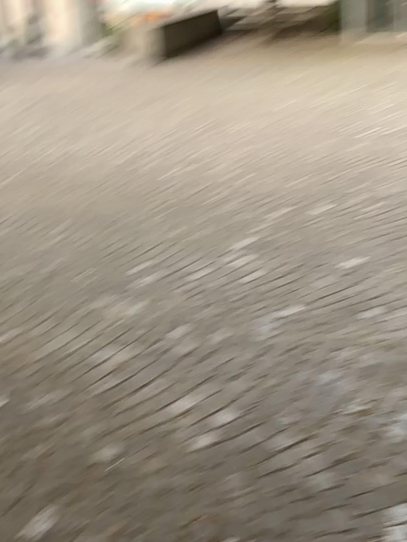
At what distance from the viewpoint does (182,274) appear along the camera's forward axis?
4.73 meters

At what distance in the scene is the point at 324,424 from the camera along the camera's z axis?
2.99 meters

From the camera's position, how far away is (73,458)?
9.96ft

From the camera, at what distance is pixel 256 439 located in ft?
9.73

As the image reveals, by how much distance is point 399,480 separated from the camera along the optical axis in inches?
103

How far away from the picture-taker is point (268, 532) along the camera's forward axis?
2489 millimetres

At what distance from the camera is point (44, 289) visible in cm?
473

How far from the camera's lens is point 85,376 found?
3.64m

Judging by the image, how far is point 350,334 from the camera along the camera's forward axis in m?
3.68
